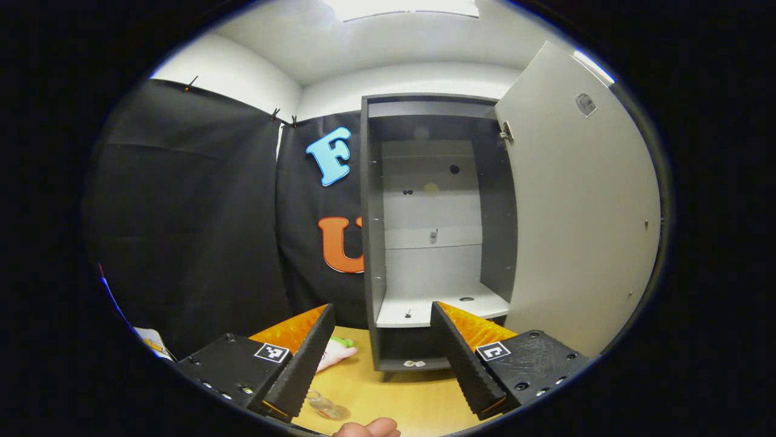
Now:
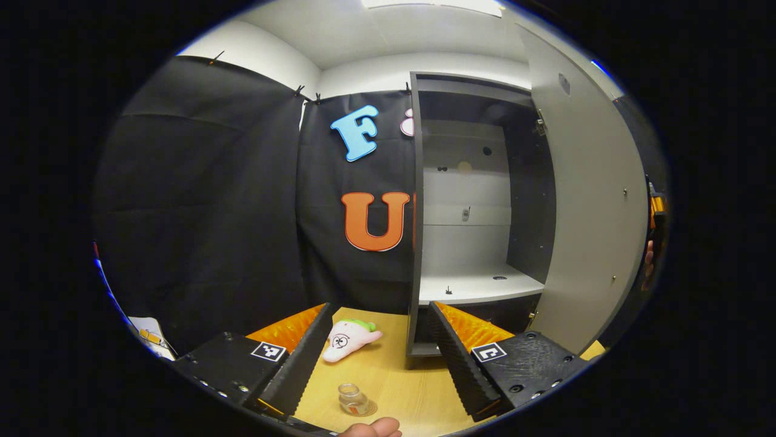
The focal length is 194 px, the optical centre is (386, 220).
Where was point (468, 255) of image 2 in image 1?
[436, 277]
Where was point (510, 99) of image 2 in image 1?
[469, 113]
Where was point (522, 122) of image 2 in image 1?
[489, 136]
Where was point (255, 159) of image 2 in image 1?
[235, 187]
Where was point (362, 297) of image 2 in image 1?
[342, 315]
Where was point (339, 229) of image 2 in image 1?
[318, 253]
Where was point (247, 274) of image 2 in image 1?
[234, 295]
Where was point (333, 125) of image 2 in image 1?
[308, 149]
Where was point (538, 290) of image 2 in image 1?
[503, 312]
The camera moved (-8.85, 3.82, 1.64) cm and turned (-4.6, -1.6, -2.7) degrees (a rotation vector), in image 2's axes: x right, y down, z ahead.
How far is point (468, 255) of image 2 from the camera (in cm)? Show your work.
In image 1: (436, 277)
Lens distortion: too large to triangulate
Depth by eye ≈ 58.4 cm
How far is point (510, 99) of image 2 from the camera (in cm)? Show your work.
In image 1: (469, 113)
Lens distortion: too large to triangulate
Depth by eye ≈ 30.8 cm
